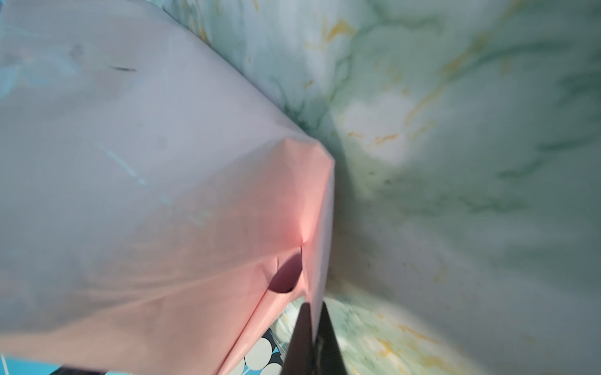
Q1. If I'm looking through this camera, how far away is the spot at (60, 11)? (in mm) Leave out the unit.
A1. 94

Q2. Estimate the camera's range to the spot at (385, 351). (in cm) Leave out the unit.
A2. 11

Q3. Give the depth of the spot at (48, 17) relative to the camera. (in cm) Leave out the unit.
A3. 9

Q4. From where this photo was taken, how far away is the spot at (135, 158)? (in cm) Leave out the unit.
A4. 6

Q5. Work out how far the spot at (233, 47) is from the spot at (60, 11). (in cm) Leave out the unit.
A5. 7

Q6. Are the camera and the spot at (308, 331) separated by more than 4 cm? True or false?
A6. true

